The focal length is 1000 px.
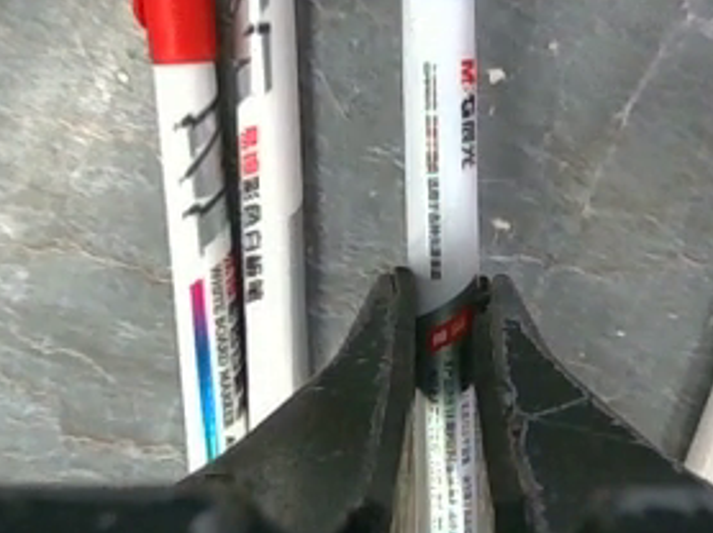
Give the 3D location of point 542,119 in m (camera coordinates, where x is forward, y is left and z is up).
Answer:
(0.167, -0.032, 0.025)

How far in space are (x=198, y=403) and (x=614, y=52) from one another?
9.2 centimetres

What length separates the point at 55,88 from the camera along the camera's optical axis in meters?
0.174

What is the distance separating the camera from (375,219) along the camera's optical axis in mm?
175

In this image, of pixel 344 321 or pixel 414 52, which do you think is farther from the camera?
pixel 344 321

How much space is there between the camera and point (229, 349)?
0.571 ft

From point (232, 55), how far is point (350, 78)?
20 millimetres

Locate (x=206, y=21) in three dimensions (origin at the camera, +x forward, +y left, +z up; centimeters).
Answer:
(16.1, 2.4, 3.9)

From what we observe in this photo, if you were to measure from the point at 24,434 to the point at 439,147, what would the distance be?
10.3 centimetres

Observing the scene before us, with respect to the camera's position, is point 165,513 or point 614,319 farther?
point 614,319

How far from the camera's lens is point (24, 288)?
18.4 centimetres

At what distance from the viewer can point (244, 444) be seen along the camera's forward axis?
88 millimetres

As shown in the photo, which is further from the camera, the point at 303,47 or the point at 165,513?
the point at 303,47

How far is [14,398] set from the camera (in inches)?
7.47

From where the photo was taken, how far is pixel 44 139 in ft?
0.579

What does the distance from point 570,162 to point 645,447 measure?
0.091m

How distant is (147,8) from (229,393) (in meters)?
0.065

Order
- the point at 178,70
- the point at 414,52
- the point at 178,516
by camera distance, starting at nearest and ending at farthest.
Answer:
the point at 178,516
the point at 414,52
the point at 178,70

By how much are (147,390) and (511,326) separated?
8.9 centimetres

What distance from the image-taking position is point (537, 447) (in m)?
0.085

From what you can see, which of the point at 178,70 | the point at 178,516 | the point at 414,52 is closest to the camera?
the point at 178,516

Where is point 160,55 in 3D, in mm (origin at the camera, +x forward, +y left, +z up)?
(161, 31, 34)

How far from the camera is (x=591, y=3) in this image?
162 millimetres
